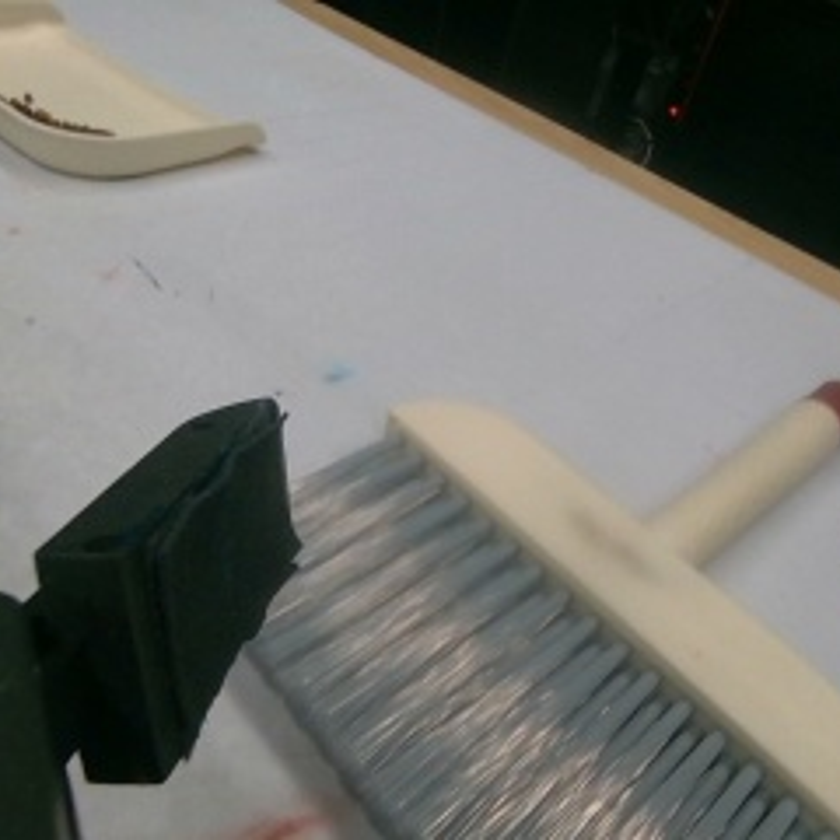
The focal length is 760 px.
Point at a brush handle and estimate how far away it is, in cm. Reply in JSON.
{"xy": [701, 519], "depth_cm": 22.7}
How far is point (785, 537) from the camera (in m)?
0.257
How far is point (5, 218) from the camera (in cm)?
28.6
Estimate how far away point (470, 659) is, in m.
0.173
